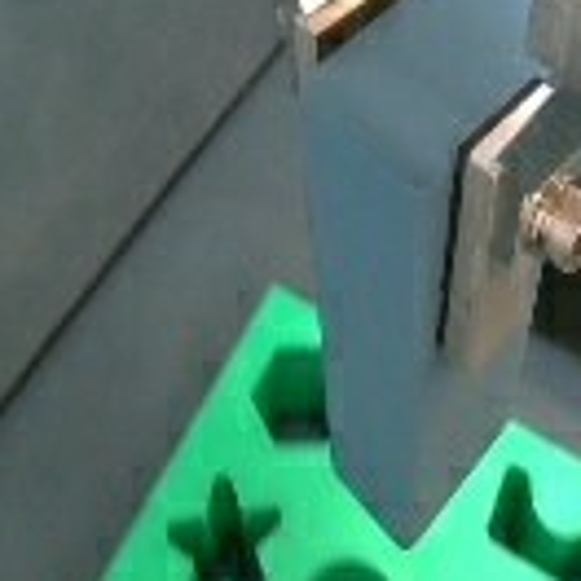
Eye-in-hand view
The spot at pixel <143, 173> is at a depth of 51.0 centimeters.
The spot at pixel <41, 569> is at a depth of 38.2 centimeters.
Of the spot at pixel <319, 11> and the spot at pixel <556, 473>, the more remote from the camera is the spot at pixel <556, 473>.
